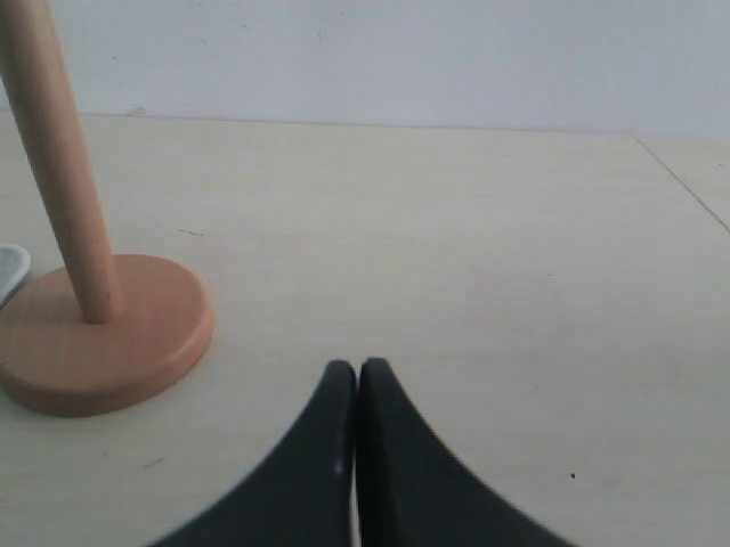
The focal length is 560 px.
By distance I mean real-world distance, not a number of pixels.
Estimate the distance that separates the spot at x=594, y=99 and the spot at x=448, y=168. No need to be exact. 21 cm.
need distance the spot at x=51, y=397 to the spot at x=113, y=334
No need to be exact. 5 cm.
Depth reading at the spot at x=51, y=397? No need to be exact. 31 cm.
What distance separates the spot at x=594, y=99 from the camera? No need to be exact. 65 cm.
Please tell me the depth of the spot at x=448, y=168 as seen from the camera. No need to be exact. 59 cm.
Distance from the spot at x=142, y=331 to the spot at x=233, y=194? No need to be exact. 20 cm.
Tell me which of the spot at x=233, y=194 and the spot at x=142, y=331 sits nearer to the lens. The spot at x=142, y=331.
How far from the camera would you say the spot at x=368, y=186 is? No need to be exact. 55 cm.
